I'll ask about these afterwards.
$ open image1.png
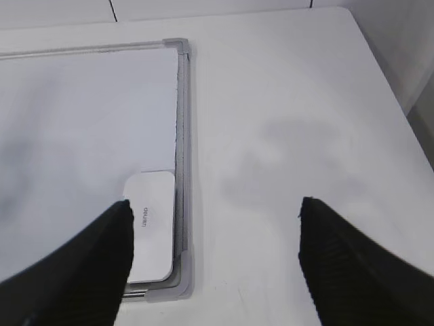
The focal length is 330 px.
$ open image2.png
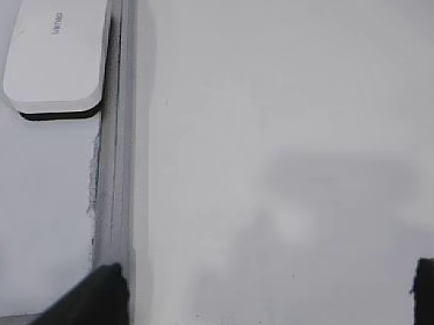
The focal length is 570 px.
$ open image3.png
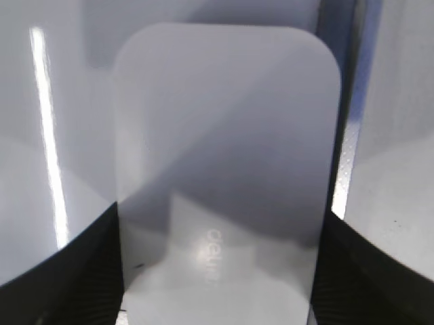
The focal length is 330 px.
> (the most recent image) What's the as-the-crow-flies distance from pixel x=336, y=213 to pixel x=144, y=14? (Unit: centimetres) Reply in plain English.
10.5 centimetres or so.
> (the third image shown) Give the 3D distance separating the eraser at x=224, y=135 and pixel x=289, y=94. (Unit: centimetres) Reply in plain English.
The distance is about 2.0 centimetres.
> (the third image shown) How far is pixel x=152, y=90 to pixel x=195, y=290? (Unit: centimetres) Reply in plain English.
My estimate is 6.1 centimetres.
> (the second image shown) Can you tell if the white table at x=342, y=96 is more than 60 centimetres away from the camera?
no
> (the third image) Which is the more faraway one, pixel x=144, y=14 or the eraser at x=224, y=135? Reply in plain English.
It would be pixel x=144, y=14.
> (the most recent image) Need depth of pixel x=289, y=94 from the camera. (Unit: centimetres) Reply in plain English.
Looks like 8.5 centimetres.
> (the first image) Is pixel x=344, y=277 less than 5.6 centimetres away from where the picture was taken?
no
